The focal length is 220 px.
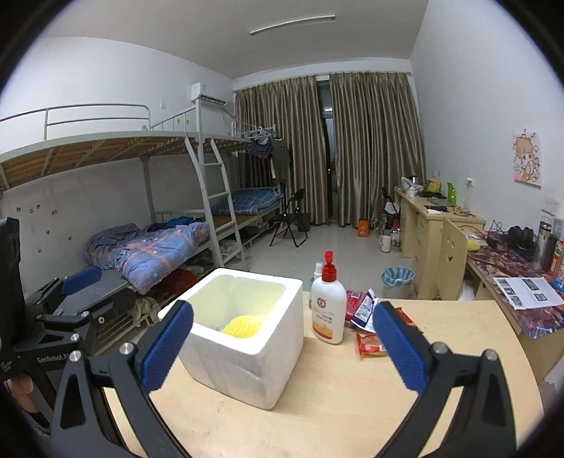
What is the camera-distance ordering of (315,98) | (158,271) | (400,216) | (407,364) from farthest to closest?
1. (315,98)
2. (400,216)
3. (158,271)
4. (407,364)

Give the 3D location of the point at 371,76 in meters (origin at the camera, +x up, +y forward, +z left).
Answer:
(2.615, 2.505, -1.413)

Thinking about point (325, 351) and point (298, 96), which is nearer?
point (325, 351)

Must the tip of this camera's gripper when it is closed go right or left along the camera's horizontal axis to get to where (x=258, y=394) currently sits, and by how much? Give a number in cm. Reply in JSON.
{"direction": "left", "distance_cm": 3.4}

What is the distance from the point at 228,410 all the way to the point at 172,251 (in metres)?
1.332

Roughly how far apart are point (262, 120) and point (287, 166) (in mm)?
1007

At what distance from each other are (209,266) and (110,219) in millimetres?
1233

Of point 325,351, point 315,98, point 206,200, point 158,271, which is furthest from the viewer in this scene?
point 315,98

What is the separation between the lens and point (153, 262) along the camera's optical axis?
1223 millimetres

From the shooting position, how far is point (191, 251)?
1593mm

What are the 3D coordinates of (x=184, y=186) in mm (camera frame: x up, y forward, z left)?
(751, 2716, 1353)

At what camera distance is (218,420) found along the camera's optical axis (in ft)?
0.764

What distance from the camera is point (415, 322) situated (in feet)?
1.308

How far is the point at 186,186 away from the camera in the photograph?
2.753 metres

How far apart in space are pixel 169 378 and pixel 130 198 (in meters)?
2.326

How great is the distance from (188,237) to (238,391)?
1458 millimetres

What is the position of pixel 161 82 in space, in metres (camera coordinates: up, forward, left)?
(2.114, 1.976, 1.624)

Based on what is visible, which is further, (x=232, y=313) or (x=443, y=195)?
(x=443, y=195)

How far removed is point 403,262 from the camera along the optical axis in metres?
2.137

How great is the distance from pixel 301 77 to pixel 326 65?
502mm

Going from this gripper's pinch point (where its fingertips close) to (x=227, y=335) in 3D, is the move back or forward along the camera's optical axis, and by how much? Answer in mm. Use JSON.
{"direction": "forward", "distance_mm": 100}

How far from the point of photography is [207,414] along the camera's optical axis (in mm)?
243

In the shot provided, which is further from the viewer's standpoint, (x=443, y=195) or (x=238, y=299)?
(x=443, y=195)

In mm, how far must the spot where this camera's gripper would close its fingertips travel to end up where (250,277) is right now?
240

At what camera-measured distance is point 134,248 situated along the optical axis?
4.103 feet

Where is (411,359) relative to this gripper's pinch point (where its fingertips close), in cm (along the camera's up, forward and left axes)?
(-1.1, -6.4, -5.0)

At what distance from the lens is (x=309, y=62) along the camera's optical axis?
274.9cm
